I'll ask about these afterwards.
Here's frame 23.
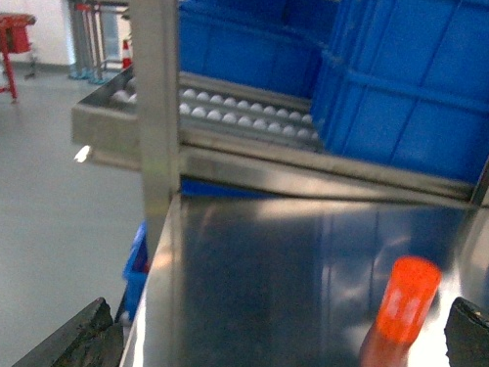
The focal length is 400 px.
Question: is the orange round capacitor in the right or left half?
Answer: right

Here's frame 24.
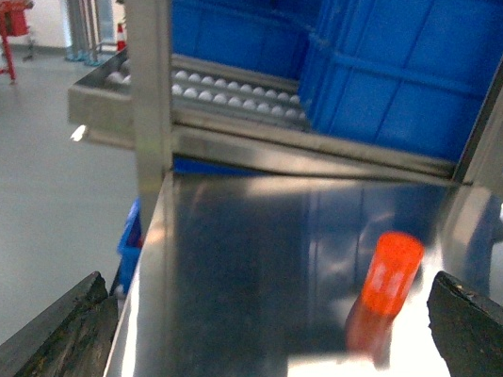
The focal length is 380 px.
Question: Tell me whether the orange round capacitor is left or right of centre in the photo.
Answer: right

